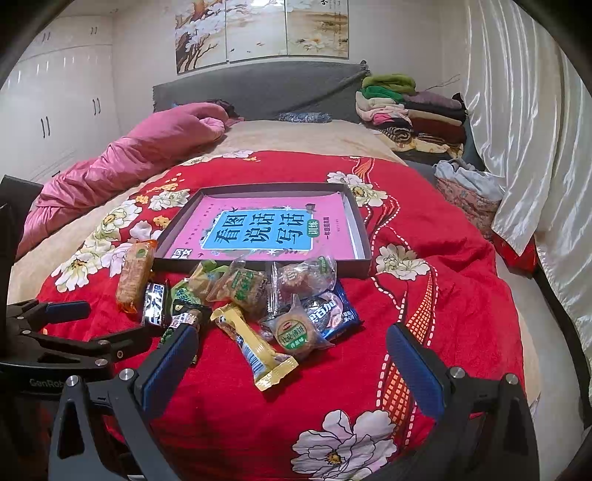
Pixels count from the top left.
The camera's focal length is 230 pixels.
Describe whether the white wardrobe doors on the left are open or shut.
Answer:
The white wardrobe doors are shut.
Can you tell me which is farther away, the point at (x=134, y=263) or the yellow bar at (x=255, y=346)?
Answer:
the point at (x=134, y=263)
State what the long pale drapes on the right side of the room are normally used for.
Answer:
They are normally used to cover a window for privacy and to block light.
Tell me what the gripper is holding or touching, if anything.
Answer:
The gripper isn't holding anything; its jaws are open and empty.
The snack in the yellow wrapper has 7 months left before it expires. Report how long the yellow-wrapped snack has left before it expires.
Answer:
7 months
